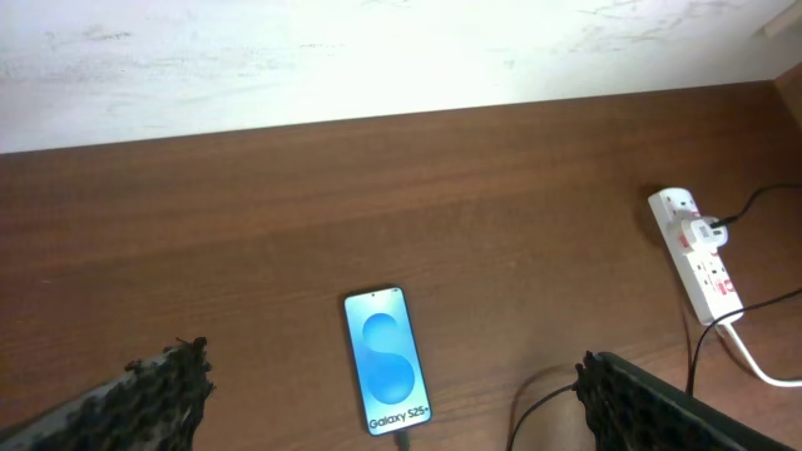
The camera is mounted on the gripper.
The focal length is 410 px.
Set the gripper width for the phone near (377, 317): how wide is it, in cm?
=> My estimate is 7.3 cm.
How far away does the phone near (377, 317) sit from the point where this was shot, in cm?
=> About 48.9 cm.
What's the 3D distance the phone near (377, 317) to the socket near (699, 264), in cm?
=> I get 47.9 cm.
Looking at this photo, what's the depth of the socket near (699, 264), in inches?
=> It's about 23.2 in away.
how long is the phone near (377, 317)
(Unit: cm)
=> It measures roughly 15.5 cm.
